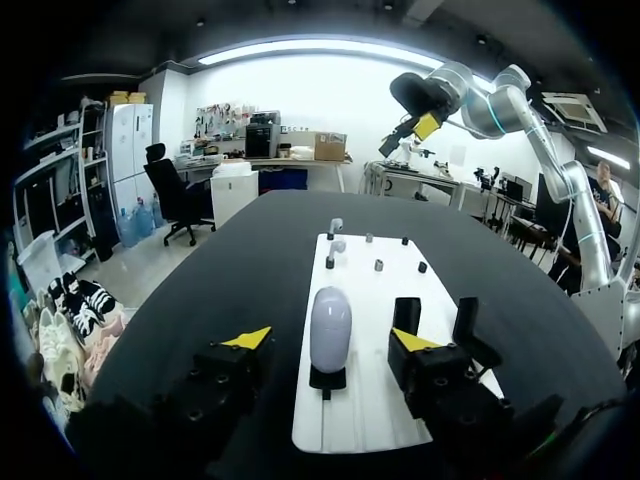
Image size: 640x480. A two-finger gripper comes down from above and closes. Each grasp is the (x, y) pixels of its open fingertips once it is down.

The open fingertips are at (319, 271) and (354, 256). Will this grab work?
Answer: Yes

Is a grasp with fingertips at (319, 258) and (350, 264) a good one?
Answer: Yes

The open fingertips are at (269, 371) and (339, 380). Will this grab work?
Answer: No

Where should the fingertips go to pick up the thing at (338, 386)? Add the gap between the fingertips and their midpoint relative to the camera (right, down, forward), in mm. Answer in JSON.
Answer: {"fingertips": [[292, 344], [364, 349]], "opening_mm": 45, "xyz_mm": [-4, 58, 119]}

